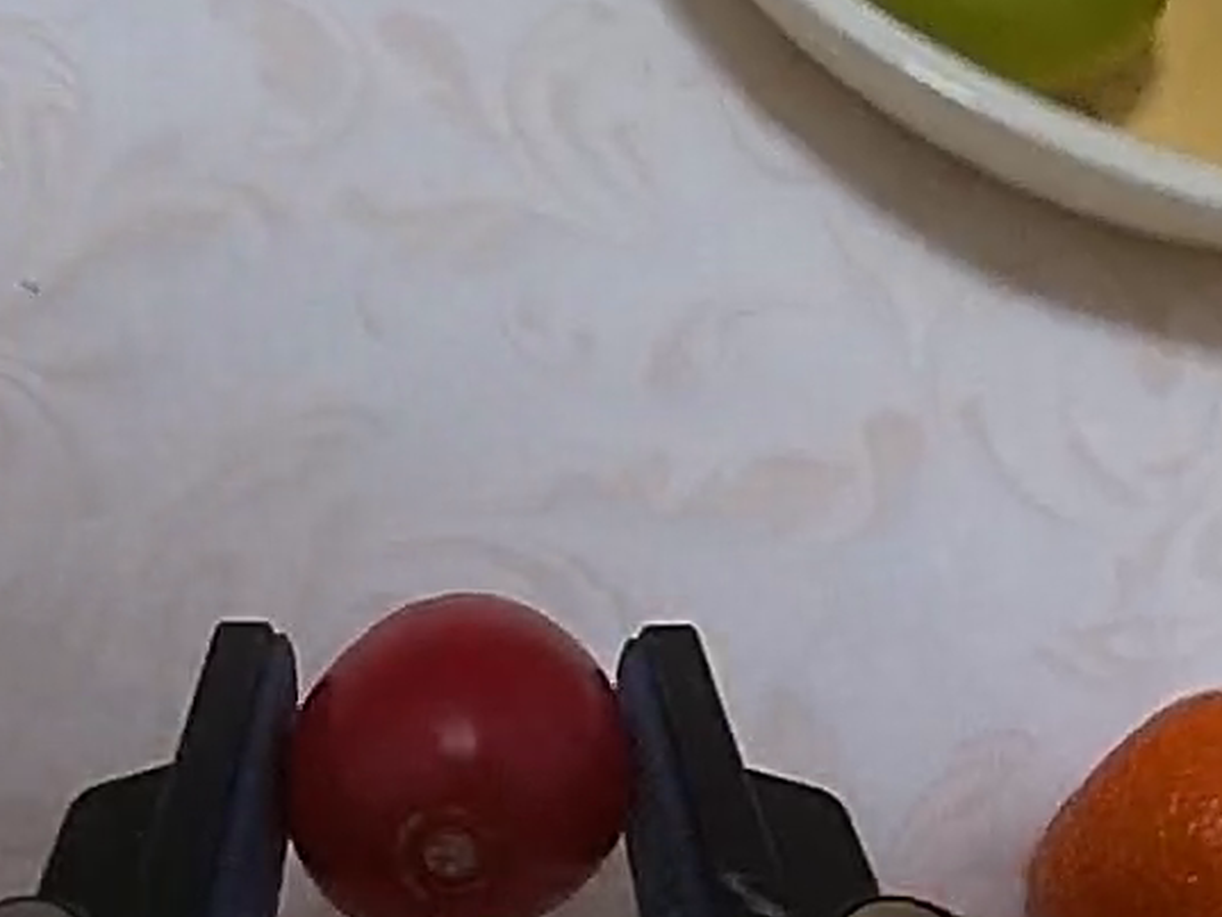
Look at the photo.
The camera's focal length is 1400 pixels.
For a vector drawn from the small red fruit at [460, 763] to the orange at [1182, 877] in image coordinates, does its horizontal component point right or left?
right
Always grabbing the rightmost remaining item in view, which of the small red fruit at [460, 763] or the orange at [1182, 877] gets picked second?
the small red fruit
